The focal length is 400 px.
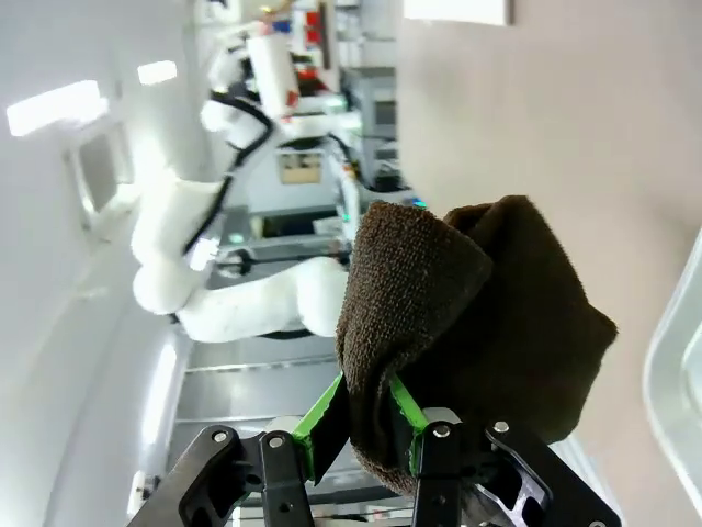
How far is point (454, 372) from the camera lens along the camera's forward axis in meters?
0.143

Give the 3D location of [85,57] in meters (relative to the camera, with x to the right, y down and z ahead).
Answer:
(-1.926, -1.548, 2.140)

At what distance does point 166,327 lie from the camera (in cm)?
349.5

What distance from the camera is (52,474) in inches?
58.38

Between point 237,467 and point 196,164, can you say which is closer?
point 237,467

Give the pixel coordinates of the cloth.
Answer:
[460,317]

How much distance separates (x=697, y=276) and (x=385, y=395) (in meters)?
0.180

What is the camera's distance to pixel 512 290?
0.141 metres

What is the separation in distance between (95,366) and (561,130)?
9.091 feet

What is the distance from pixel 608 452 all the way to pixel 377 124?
6.890 feet

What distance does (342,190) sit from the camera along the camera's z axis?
270.6 cm

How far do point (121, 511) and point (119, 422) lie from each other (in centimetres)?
64.9

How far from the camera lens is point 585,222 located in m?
0.293

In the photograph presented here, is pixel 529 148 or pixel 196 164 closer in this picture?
pixel 529 148

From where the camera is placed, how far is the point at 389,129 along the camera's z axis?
216.4cm

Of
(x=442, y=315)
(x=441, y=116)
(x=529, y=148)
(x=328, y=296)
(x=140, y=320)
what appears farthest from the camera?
(x=140, y=320)

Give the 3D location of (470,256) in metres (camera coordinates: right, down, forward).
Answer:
(0.039, -0.005, 0.127)

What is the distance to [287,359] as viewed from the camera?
3803mm
